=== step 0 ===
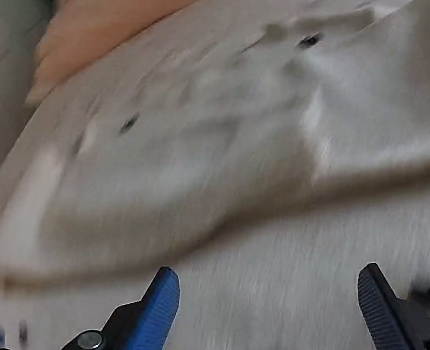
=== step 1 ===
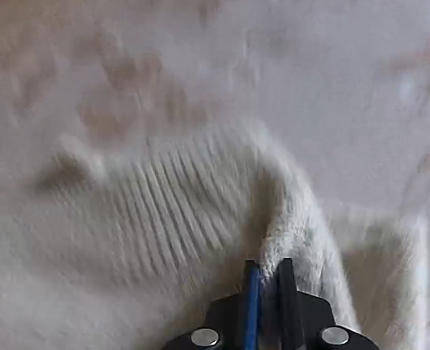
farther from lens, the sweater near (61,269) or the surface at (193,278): sweater near (61,269)
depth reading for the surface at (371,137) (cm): 17.8
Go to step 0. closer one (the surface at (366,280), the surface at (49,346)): surface at (366,280)
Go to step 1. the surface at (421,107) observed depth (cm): 18.2
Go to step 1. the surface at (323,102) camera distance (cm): 20.1
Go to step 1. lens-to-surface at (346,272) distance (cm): 13.4
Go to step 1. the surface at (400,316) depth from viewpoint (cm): 11.4
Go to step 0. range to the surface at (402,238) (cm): 14.0
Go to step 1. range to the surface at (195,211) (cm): 15.5
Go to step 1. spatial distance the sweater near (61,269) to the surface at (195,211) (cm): 8.5
